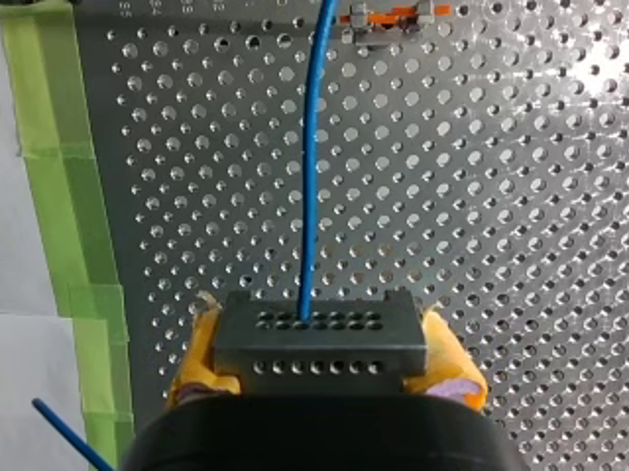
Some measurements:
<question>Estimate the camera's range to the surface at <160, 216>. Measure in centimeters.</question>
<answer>41.4 cm</answer>
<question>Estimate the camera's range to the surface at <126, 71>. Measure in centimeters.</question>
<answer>38.9 cm</answer>
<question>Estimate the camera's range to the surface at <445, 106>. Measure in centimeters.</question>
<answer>38.2 cm</answer>
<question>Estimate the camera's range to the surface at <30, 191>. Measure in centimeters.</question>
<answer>41.5 cm</answer>
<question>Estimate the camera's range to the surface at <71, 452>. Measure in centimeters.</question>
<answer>47.8 cm</answer>
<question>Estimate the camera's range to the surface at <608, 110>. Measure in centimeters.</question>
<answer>37.7 cm</answer>
